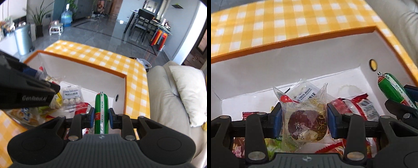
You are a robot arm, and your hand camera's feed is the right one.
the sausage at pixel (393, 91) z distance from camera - 17.3 centimeters
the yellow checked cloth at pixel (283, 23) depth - 40.6 centimeters
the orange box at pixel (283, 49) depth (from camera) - 22.8 centimeters
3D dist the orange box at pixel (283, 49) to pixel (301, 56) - 3.5 centimeters
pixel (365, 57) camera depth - 30.4 centimeters
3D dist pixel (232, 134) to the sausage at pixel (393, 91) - 16.1 centimeters
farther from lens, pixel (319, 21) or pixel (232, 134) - pixel (319, 21)
